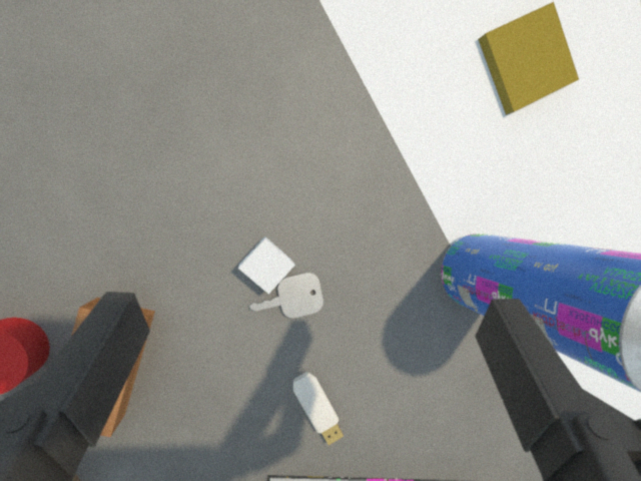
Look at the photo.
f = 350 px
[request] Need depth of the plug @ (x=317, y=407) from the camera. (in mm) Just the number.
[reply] 237
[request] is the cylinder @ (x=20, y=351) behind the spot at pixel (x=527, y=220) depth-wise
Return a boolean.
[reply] False
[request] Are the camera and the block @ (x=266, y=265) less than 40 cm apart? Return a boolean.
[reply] True
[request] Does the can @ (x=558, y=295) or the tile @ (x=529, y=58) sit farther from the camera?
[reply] tile
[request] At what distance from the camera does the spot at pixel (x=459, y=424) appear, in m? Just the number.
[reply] 0.265
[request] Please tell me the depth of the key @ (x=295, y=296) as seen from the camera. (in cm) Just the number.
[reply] 23.1
